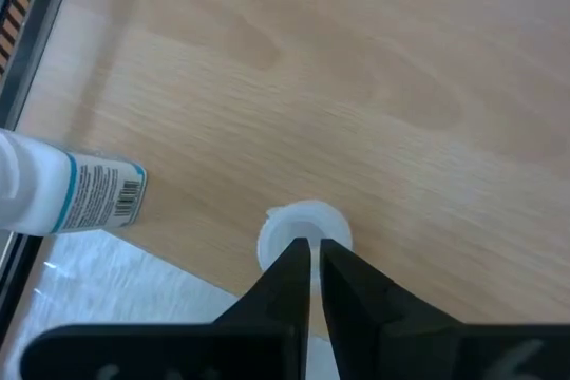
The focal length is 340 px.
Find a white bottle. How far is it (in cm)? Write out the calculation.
Pixel: (25, 188)
Endpoints: (43, 235), (44, 143)
Span in the image = √((44 − 43)² + (235 − 143)²) = 92 px
Actual span ≈ 3.7 cm
Depth = focal length × actual span ÷ span in the image = 340 × 3.7 ÷ 92 = 13.7 cm
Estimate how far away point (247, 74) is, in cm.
19.2
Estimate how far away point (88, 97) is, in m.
0.21
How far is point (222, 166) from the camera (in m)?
0.19
